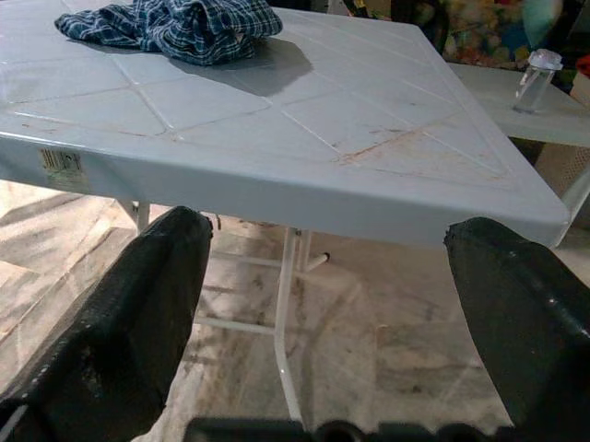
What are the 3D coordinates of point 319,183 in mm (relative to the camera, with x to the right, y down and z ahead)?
(17, -22, 252)

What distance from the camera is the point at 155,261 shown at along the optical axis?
69 mm

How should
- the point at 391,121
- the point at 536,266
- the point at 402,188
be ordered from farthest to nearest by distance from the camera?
the point at 391,121, the point at 402,188, the point at 536,266

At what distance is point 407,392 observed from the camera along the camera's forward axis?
890 mm

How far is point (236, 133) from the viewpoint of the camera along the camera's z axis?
29.6cm

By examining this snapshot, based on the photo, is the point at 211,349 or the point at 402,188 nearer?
the point at 402,188

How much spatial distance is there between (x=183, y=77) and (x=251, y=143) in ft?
0.506

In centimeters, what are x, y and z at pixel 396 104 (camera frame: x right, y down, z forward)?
(10.8, -11.8, 39.1)

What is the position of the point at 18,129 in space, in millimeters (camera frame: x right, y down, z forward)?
(-194, -62, 264)

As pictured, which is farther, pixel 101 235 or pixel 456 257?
pixel 101 235

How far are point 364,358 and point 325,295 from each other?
21.9 cm

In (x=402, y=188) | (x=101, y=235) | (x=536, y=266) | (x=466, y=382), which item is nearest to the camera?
(x=536, y=266)

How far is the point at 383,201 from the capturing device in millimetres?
254

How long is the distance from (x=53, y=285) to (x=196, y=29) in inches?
38.17

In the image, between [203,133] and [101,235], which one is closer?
[203,133]

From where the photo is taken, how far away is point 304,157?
27.6 cm

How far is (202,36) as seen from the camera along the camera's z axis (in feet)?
1.256

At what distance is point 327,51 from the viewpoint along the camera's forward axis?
1.819ft

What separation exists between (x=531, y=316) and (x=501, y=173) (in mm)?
252

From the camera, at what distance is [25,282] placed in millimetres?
1051

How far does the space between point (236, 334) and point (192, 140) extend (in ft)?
2.605

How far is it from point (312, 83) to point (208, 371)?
743 mm

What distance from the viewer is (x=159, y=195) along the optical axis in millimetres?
267
